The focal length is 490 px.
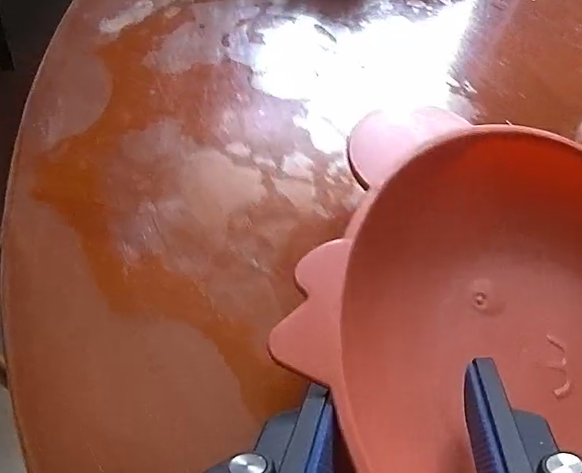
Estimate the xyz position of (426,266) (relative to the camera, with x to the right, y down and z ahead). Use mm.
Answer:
(37, 8, 131)

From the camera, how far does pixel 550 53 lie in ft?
0.787

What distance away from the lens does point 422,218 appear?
0.440 feet

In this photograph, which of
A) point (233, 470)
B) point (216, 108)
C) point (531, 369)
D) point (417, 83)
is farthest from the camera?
point (417, 83)

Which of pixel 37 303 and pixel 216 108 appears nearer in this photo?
pixel 37 303

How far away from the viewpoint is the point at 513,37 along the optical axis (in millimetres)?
243

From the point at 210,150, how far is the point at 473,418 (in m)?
0.125

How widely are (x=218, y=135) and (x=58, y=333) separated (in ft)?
0.293

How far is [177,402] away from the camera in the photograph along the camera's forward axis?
126 millimetres

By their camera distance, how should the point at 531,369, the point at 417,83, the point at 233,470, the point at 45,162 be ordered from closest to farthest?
the point at 233,470
the point at 531,369
the point at 45,162
the point at 417,83

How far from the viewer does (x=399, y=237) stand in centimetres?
12.9

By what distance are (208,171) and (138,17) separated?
10.9 cm

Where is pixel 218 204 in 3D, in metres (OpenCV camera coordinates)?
(-0.024, -0.010, 0.161)

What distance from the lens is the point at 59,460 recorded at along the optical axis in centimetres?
11.3

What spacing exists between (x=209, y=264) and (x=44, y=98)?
4.33 inches

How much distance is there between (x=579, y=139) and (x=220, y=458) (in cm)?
20.4

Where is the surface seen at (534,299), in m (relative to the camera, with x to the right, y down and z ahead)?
(0.075, 0.020, 0.138)

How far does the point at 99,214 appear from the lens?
0.510ft

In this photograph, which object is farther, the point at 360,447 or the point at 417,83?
the point at 417,83

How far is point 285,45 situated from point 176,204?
98 mm

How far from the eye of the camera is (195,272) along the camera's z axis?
5.80 inches

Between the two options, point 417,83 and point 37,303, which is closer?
point 37,303

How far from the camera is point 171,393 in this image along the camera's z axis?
0.127 m
